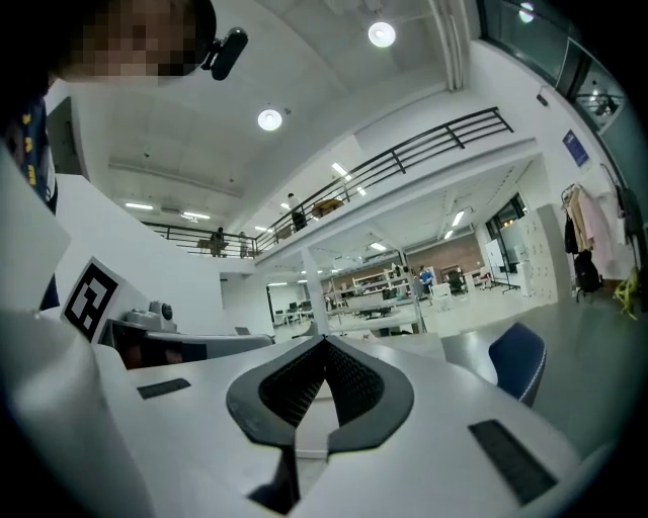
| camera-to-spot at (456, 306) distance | 4.0 m |
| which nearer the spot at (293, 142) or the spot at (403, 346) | the spot at (403, 346) |
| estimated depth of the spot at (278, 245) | 4.1 m |
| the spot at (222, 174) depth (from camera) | 4.3 m |
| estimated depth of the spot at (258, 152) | 4.1 m |
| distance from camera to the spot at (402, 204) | 2.4 m |
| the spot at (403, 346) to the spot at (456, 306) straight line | 5.0 m |
